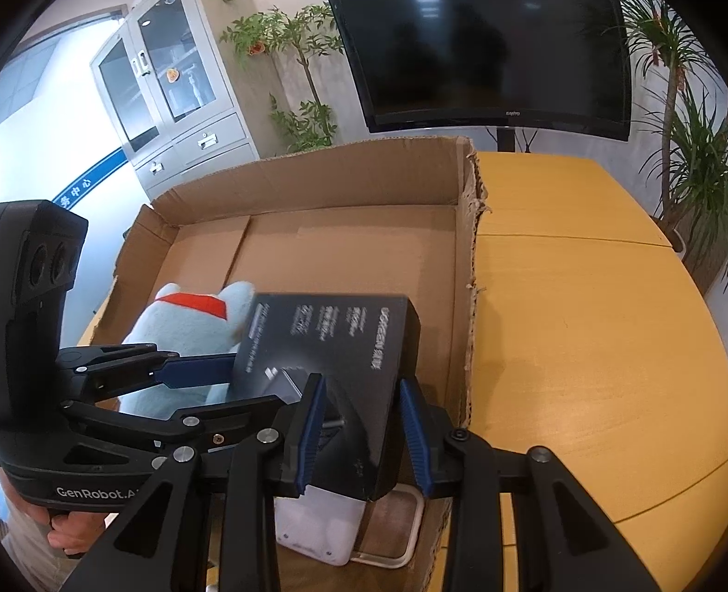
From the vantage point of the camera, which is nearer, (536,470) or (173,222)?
(536,470)

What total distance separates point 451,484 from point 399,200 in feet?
0.890

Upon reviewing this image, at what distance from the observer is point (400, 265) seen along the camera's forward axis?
263mm

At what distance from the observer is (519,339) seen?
0.281 meters

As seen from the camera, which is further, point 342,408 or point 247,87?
point 247,87

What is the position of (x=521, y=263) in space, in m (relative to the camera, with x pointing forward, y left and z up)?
(0.359, -0.223, 0.047)

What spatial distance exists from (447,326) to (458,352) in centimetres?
3.1

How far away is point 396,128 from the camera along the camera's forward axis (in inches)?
37.88

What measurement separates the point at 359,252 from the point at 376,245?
19 mm

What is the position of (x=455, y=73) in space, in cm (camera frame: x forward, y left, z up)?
(74.5, -32.8, 79.1)

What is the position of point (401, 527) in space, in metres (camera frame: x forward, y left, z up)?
(0.161, -0.029, -0.174)

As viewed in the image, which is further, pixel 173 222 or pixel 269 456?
pixel 173 222

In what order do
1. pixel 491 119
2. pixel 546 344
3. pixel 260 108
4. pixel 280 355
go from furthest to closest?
1. pixel 260 108
2. pixel 491 119
3. pixel 546 344
4. pixel 280 355

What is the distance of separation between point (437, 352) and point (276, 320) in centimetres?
12.8

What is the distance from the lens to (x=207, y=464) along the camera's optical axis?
0.208ft

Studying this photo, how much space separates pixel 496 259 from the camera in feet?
1.223

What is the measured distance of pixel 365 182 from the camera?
27.6cm

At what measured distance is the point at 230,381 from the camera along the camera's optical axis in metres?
0.150

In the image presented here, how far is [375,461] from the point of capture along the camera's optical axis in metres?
0.109

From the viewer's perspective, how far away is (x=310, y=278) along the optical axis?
0.280m

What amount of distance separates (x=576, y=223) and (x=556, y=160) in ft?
1.096

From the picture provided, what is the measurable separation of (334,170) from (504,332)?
0.835ft

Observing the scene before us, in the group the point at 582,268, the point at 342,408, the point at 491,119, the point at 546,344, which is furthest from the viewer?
the point at 491,119
